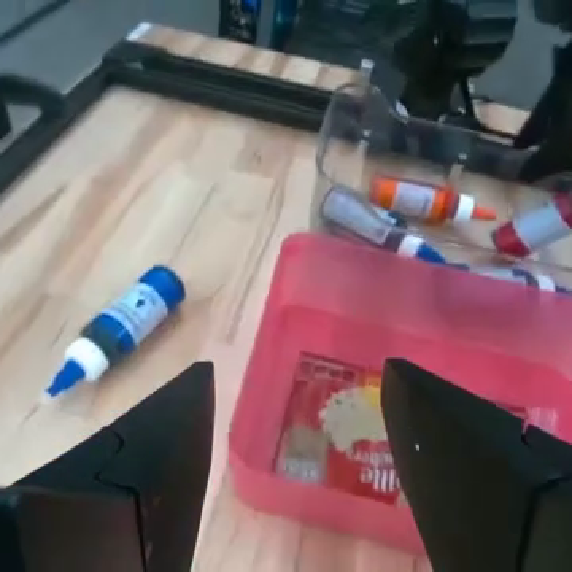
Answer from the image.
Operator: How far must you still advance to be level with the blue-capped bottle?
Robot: 224 mm.
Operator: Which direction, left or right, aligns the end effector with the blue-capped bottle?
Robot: Left.
